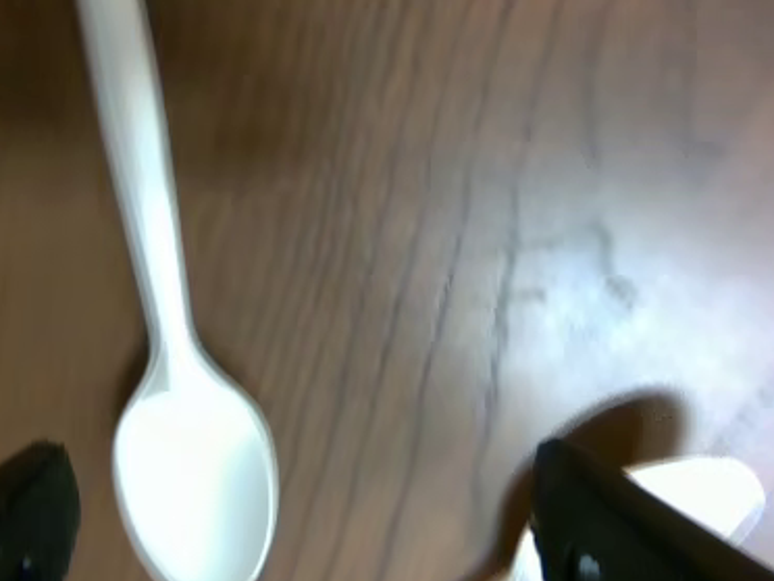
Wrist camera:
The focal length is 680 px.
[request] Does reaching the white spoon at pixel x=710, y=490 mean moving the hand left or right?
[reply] right
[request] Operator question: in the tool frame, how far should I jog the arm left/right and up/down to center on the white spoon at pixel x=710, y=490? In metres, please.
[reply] right: 0.107; down: 0.057
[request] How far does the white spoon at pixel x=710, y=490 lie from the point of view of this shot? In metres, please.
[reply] 0.171
